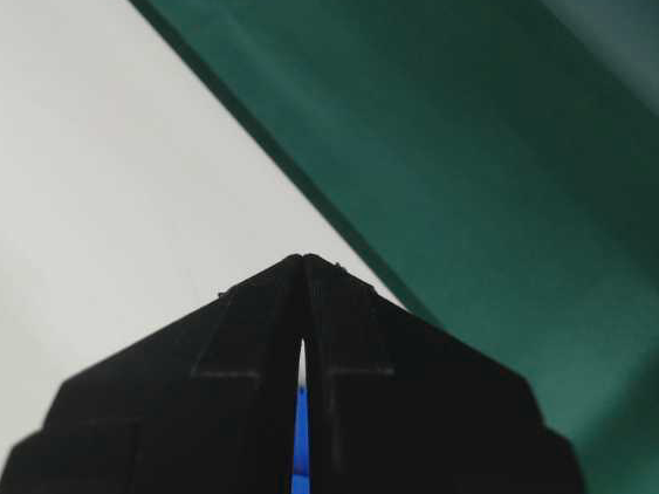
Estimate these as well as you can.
camera to the point at (186, 256) distance pls
Measure in centimetres. No need to be exact.
=> 32 cm
How distant is the point at (185, 150) from the point at (42, 255)? Measure in centimetres. No need to be exact.
=> 8 cm
Find the depth of the point at (26, 144). Measure in centimetres. No need to be exact.
=> 33 cm
what depth is the point at (185, 150) at
Measure in centimetres. No need to be exact.
=> 33 cm
What's the distance from my viewpoint to the point at (42, 255)? Measure in centimetres. No need to be exact.
=> 32 cm
